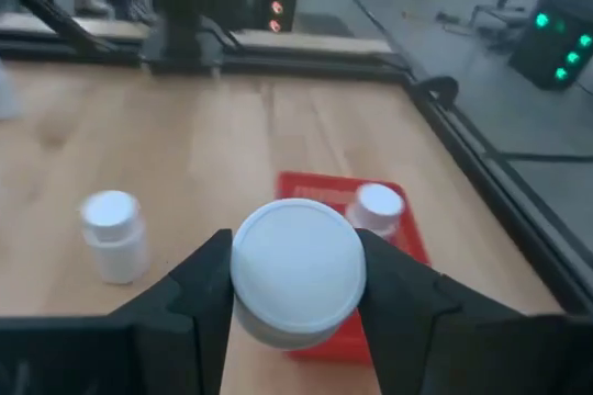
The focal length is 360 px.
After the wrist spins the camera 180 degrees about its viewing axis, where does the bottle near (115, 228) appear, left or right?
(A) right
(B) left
(A)
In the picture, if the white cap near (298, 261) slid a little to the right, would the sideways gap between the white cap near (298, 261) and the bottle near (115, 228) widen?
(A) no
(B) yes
(B)
